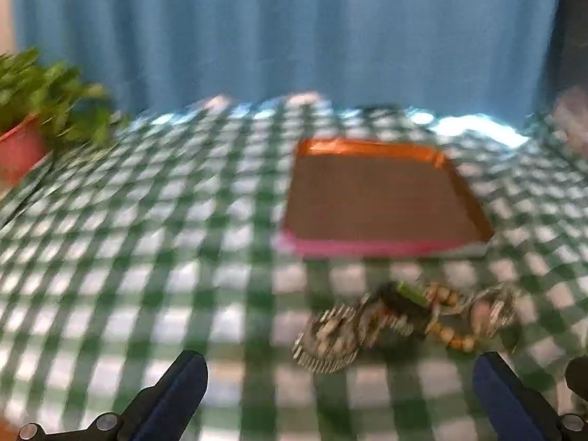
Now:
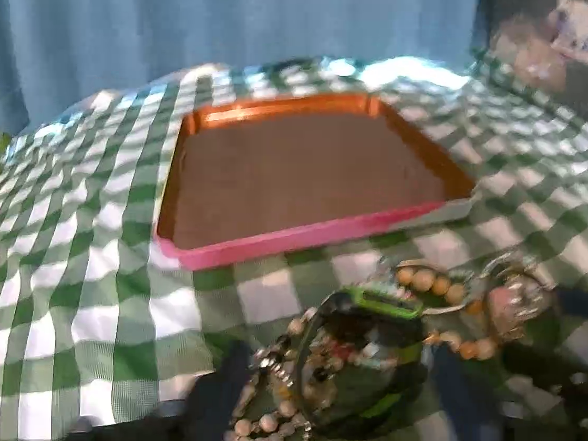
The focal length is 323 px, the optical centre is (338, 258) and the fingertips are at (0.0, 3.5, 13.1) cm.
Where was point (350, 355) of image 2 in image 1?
[389, 319]
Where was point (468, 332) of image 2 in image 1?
[460, 328]
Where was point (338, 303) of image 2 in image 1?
[389, 289]
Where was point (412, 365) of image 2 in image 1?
[422, 330]
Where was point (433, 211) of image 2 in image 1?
[459, 248]
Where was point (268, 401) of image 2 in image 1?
[339, 335]
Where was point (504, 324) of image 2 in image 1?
[484, 326]
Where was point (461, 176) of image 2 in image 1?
[487, 227]
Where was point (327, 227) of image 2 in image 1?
[391, 244]
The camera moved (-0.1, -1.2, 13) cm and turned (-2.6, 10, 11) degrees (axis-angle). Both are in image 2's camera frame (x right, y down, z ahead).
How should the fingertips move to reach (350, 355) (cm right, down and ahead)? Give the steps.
In image 1: (389, 319)
Lens distortion: small
Without the rotation = (389, 319) rotated by (2.6, -10, -11) degrees = (341, 298)
Disparity in y = 298 - 355 = -57 px
Pixels from centre = 298 - 258 = 40 px
Depth = (focal length * move down - pixels from centre * move ahead) / disparity = (323 * (-1.2) - 40 * 13) / (-57) = (-387.6 - 520) / (-57) = -907.6 / (-57) = 15.9 cm
Right of the camera: about 0.6 cm
Down from the camera: about 5.0 cm
From the fingertips = (right, down, depth) - fingertips = (0.6, 5.0, 15.9) - (0.0, 3.5, 13.1) = (0.6, 1.5, 2.8) cm
Between the fingers? no
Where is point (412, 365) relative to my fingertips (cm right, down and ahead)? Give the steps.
In image 1: (422, 330)
Lens distortion: small
Without the rotation = (422, 330) rotated by (2.6, -10, -11) degrees = (374, 301)
Disparity in y = 301 - 365 = -64 px
Pixels from centre = 301 - 258 = 43 px
Depth = (focal length * move down - pixels from centre * move ahead) / disparity = (323 * (-1.2) - 43 * 13) / (-64) = (-387.6 - 559) / (-64) = -946.6 / (-64) = 14.8 cm
Right of the camera: about 3.6 cm
Down from the camera: about 5.2 cm
From the fingertips = (right, down, depth) - fingertips = (3.6, 5.2, 14.8) - (0.0, 3.5, 13.1) = (3.6, 1.7, 1.7) cm
Between the fingers? no
